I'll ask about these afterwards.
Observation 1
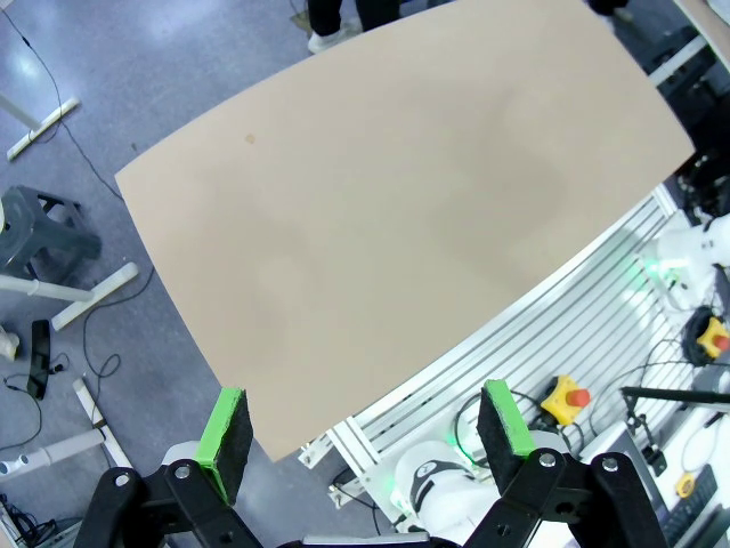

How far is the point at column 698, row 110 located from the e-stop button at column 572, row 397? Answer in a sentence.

Taking depth into account, the point at column 698, row 110 and the e-stop button at column 572, row 397 are 2.284 m apart.

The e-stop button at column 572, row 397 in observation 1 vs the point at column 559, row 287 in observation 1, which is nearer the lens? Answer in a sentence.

Of the e-stop button at column 572, row 397 in observation 1 and the point at column 559, row 287 in observation 1, nearest the camera position is the e-stop button at column 572, row 397 in observation 1.

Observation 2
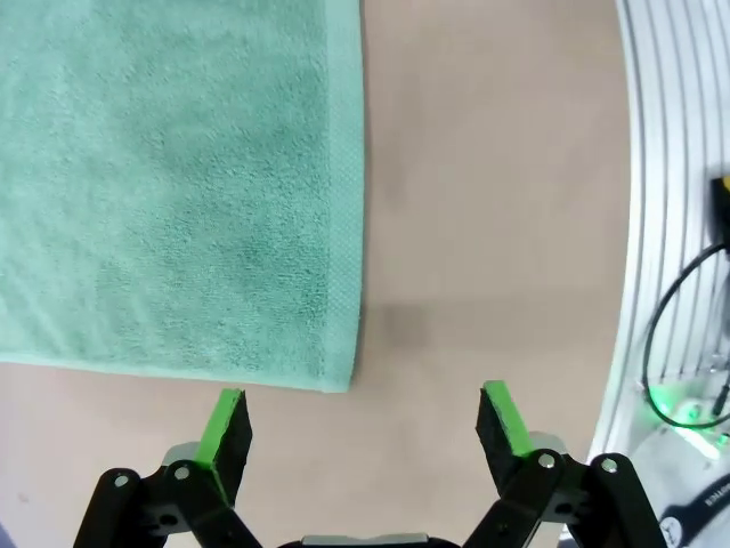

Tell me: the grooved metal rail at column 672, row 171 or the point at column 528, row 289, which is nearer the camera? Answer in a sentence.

Between the grooved metal rail at column 672, row 171 and the point at column 528, row 289, the one more in the foreground is the point at column 528, row 289.

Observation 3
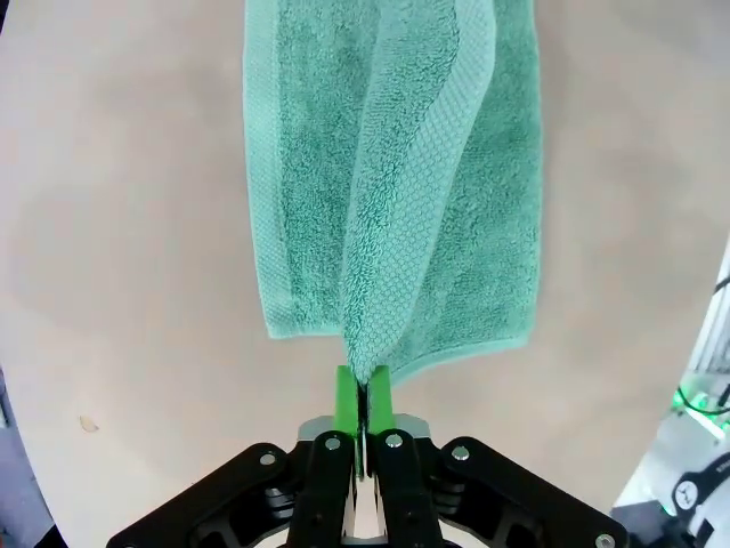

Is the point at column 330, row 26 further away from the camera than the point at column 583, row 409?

no

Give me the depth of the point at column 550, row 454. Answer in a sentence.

The distance between the lens and the point at column 550, row 454 is 0.292 m.

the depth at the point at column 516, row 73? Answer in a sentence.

The point at column 516, row 73 is at a depth of 0.205 m.

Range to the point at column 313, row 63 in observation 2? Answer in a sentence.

Measured from the camera, the point at column 313, row 63 in observation 2 is 0.176 m away.

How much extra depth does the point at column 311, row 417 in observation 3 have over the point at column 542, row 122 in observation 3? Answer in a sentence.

The depth offset of the point at column 311, row 417 in observation 3 relative to the point at column 542, row 122 in observation 3 is 0.056 m.

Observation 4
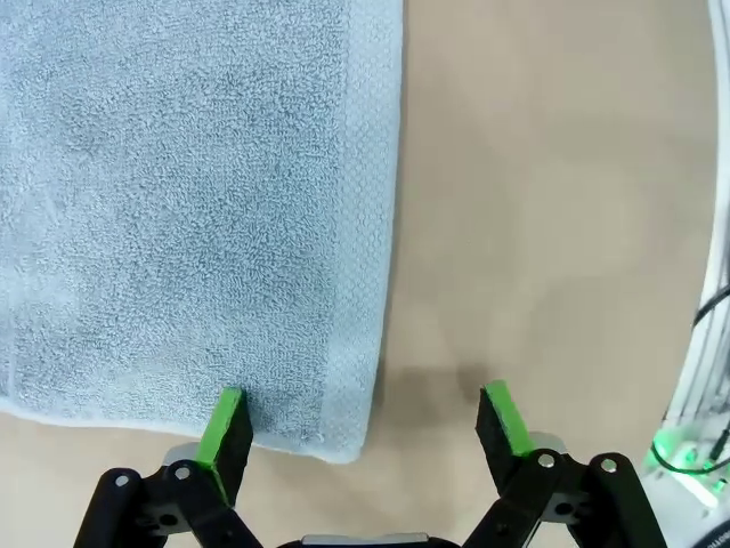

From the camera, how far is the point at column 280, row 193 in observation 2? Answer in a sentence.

From where the picture was taken, the point at column 280, row 193 in observation 2 is about 0.192 m away.

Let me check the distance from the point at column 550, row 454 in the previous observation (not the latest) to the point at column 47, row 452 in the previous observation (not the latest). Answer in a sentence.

The vector from the point at column 550, row 454 in the previous observation (not the latest) to the point at column 47, row 452 in the previous observation (not the latest) has a length of 0.458 m.

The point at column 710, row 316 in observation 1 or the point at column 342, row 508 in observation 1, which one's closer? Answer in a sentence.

The nearer to the camera, of the point at column 342, row 508 in observation 1 and the point at column 710, row 316 in observation 1, is the point at column 710, row 316 in observation 1.

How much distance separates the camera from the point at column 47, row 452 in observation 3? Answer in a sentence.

Measured from the camera, the point at column 47, row 452 in observation 3 is 0.290 m away.

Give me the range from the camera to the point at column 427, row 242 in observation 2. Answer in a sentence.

The image puts the point at column 427, row 242 in observation 2 at a depth of 0.196 m.

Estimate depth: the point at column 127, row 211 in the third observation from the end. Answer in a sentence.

The z-distance from the camera to the point at column 127, row 211 in the third observation from the end is 0.195 m.

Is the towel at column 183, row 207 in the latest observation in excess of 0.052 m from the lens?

yes

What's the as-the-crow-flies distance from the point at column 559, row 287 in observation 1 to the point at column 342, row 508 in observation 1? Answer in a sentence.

The actual distance between the point at column 559, row 287 in observation 1 and the point at column 342, row 508 in observation 1 is close to 1.194 m.

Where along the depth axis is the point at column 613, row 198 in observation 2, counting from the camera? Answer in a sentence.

The image puts the point at column 613, row 198 in observation 2 at a depth of 0.187 m.

